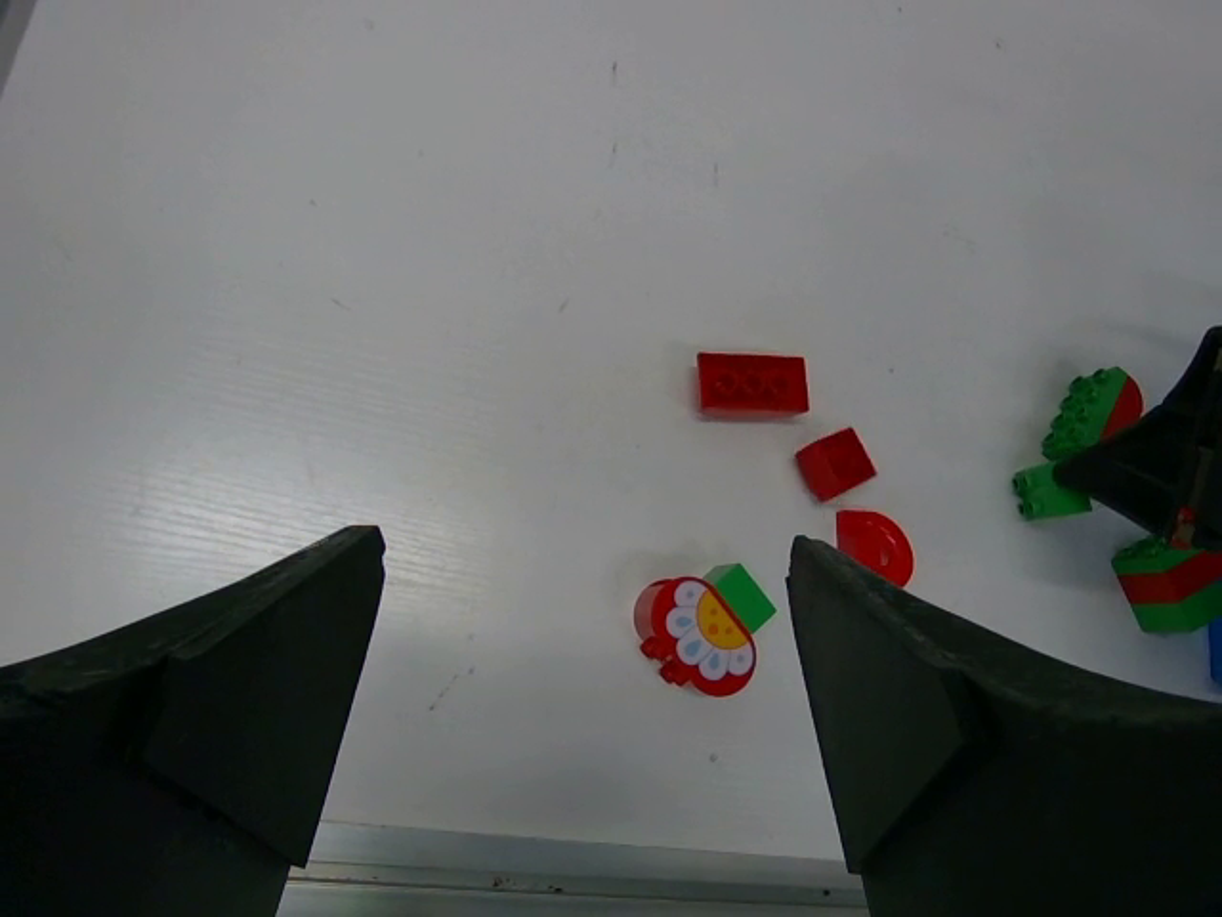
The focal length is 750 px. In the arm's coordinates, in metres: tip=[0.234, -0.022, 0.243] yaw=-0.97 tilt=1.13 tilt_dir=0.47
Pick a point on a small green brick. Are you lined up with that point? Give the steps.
Small green brick: at (1041, 497)
Spot straight below the gripper: (477, 603)
Gap right in the picture ≈ 0.324 m
Gap up in the picture ≈ 0.065 m
Picture right, in the arm's axes = (cos(yaw), sin(yaw)) = (cos(-0.97), sin(-0.97)) = (0.565, -0.825)
Picture up, in the arm's axes = (-sin(yaw), cos(yaw)) = (0.825, 0.565)
Move = gap right · picture right + gap up · picture up = 0.324 · (0.565, -0.825) + 0.065 · (0.825, 0.565) = (0.237, -0.231) m
Goal = tip + move = (0.234, -0.022) + (0.237, -0.231) = (0.471, -0.253) m
Length of the move = √(0.237² + (-0.231)²) = 0.331 m
Lined up (within 0.02 m)? 0.331 ≥ 0.02, so no
